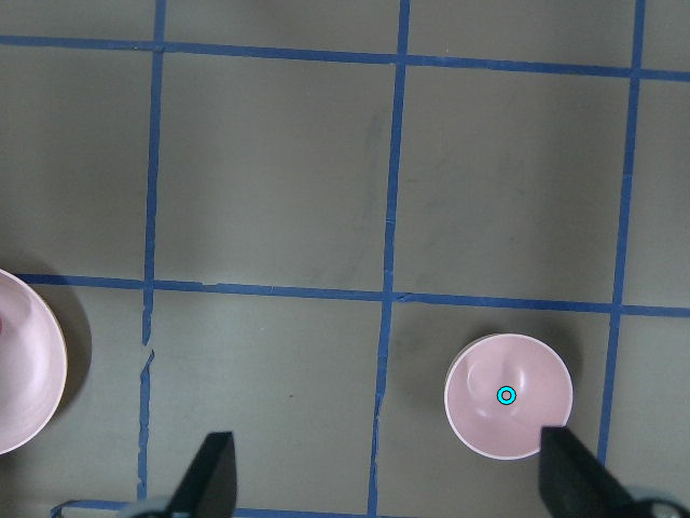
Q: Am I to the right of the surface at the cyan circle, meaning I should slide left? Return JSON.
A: {"result": false}
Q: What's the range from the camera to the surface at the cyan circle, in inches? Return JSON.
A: {"result_in": 20.4}
